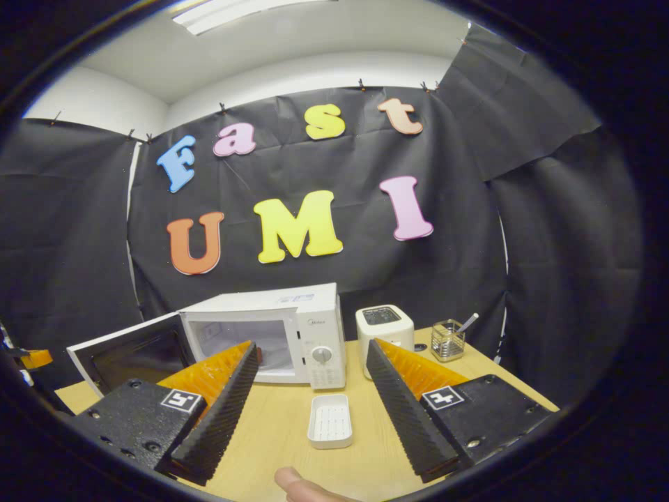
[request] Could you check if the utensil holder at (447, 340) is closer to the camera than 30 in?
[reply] Yes
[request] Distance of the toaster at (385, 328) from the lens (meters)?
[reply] Approx. 0.482 m
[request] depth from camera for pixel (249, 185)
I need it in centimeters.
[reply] Approx. 91.9 cm
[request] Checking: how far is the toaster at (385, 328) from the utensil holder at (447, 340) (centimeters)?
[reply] Approx. 20.5 cm
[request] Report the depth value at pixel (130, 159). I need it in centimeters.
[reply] Approx. 80.1 cm
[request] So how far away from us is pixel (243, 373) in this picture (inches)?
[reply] Approx. 3.8 in
